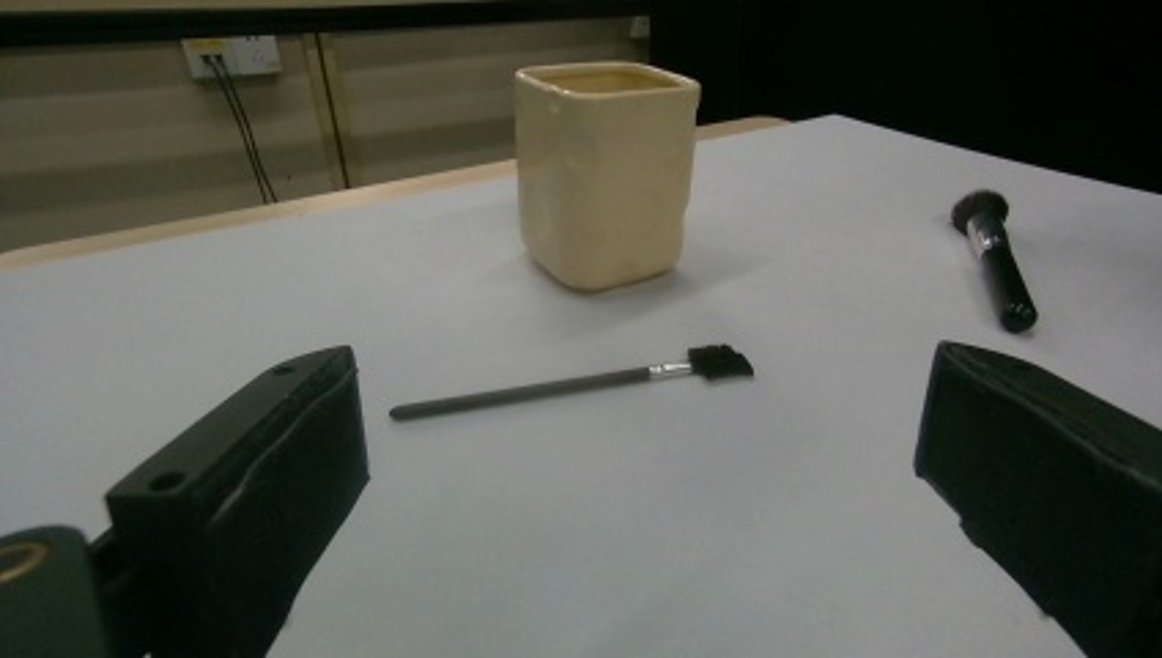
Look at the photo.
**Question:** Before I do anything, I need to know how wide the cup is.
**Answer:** Roughly 9.3cm

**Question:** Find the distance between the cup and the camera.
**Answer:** Roughly 27.8cm

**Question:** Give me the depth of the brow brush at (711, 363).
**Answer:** Roughly 28.1cm

